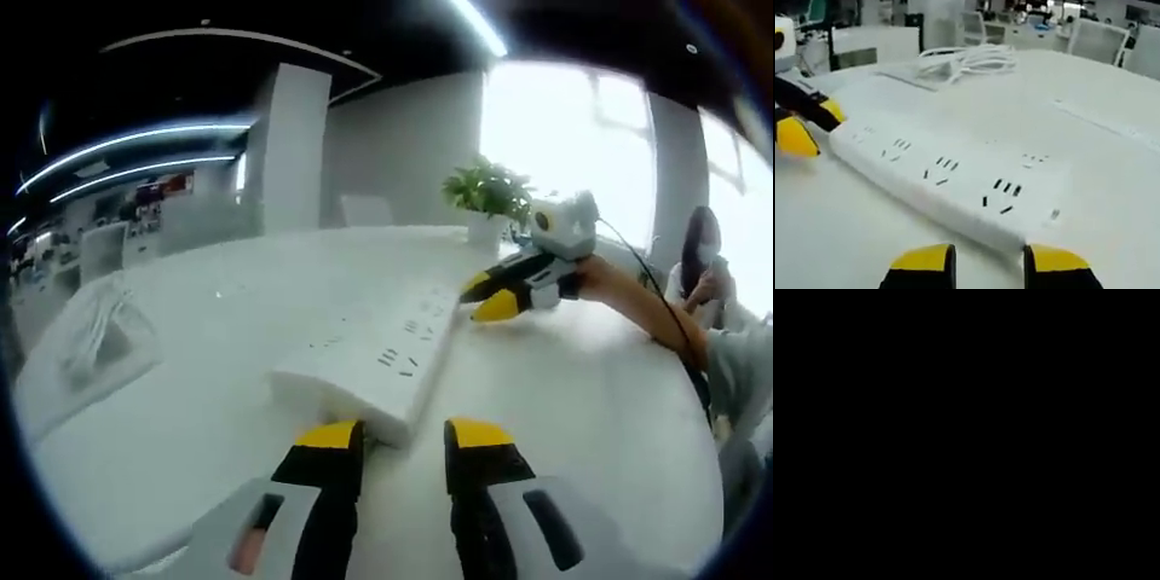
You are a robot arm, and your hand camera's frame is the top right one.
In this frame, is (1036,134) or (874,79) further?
(874,79)

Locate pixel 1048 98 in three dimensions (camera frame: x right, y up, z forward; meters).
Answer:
(0.130, 0.074, 0.381)

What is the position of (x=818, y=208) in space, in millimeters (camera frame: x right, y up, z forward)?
(-116, -49, 164)

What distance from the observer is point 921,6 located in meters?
4.052

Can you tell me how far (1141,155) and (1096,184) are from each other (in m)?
0.097

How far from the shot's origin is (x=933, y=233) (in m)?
0.151

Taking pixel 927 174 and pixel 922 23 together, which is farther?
pixel 922 23

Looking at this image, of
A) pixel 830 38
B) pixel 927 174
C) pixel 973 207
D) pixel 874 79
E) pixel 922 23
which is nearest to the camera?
pixel 973 207

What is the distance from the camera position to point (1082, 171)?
208mm

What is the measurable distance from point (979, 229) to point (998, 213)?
1.4 cm

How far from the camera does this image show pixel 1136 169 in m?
0.208

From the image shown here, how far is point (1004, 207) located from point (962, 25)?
3544 mm

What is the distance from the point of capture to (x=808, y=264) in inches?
4.72

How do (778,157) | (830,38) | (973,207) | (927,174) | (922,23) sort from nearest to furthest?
(973,207) → (927,174) → (778,157) → (830,38) → (922,23)

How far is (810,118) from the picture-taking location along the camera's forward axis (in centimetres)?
23.6

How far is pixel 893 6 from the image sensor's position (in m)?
4.589

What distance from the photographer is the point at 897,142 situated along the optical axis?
0.195 meters

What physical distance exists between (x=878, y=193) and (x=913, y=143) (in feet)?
0.157

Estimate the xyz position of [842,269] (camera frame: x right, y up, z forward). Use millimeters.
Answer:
(-76, -74, 122)

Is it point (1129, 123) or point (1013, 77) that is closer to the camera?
point (1129, 123)

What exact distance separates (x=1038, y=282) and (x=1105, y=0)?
5.218 meters

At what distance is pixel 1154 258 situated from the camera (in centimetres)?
11.7

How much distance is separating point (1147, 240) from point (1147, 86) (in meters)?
0.613
